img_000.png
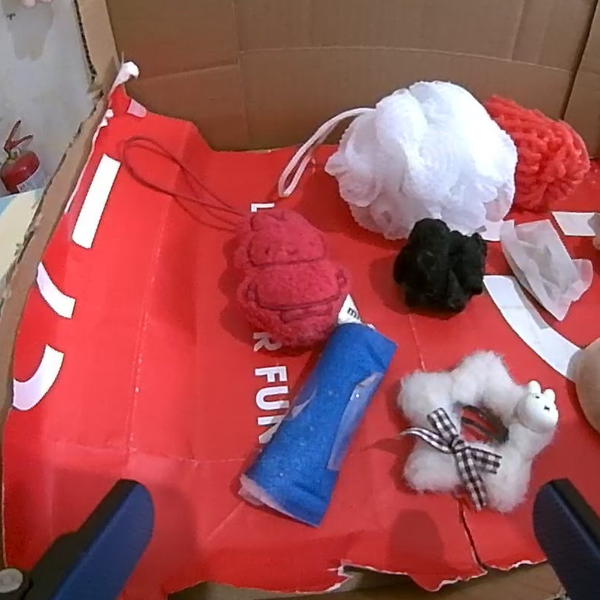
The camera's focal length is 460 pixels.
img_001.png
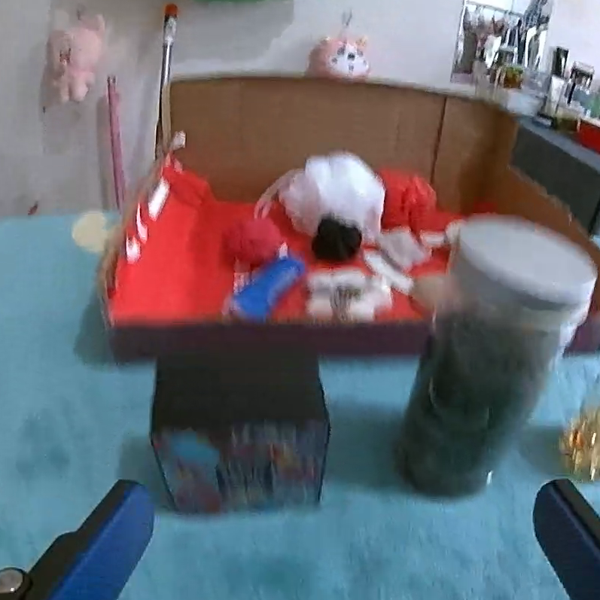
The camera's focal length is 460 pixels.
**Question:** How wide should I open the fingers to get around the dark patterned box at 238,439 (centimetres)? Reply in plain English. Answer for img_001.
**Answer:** Roughly 6.7cm.

